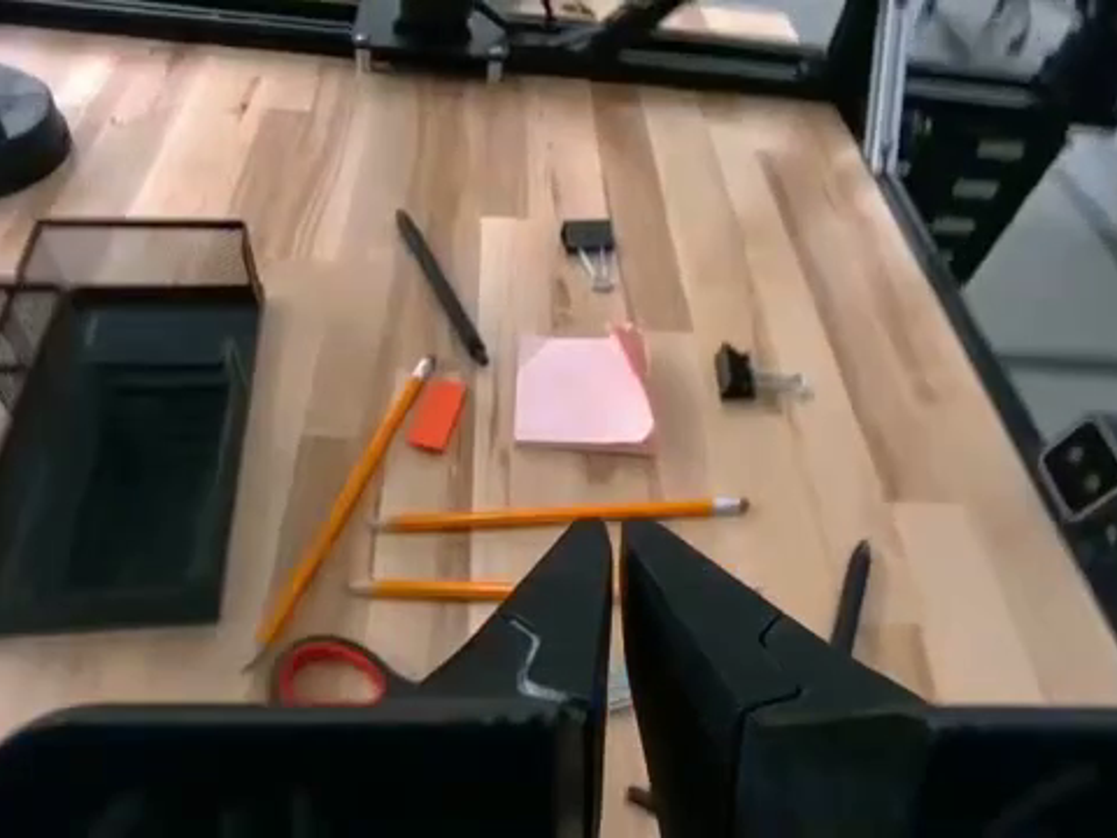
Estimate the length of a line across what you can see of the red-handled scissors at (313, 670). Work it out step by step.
Physical span ≈ 4.6 cm
Opposite edges: (272, 672), (391, 668)
Apparent span = √((391 − 272)² + (672 − 668)²) = 119 px
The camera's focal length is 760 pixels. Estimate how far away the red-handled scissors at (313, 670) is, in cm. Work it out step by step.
Depth = focal length × physical span / apparent span = 760 × 4.6 / 119 = 29.4 cm
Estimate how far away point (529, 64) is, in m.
0.625
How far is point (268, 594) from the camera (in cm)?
32.3
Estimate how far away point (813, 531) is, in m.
0.377
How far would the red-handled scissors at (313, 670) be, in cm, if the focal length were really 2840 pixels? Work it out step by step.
Depth = focal length × physical span / apparent span = 2840 × 4.6 / 119 = 109.8 cm
